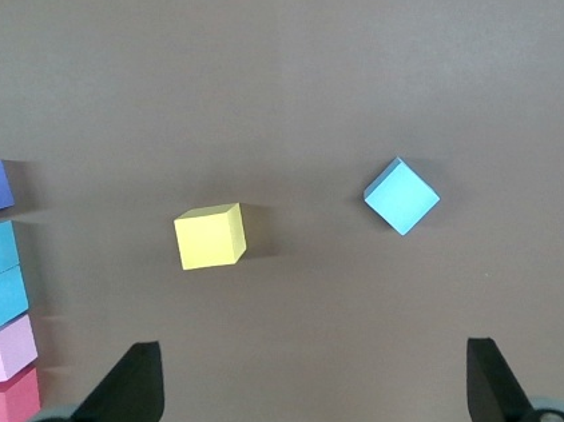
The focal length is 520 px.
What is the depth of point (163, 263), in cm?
65.7
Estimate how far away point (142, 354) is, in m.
0.137
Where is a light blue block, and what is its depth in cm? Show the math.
Location: (397, 192)
Opposite edges: (380, 176), (421, 217)
Size in pixels = sqrt((421 - 380)^2 + (217 - 176)^2) = 58 px
Physical size ≈ 6.6 cm
Depth = focal length * physical size / size in pixels = 520 * 6.6 / 58 = 59.2 cm
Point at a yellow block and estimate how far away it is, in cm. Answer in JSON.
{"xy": [210, 235], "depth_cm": 58.7}
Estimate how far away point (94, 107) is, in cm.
63.6
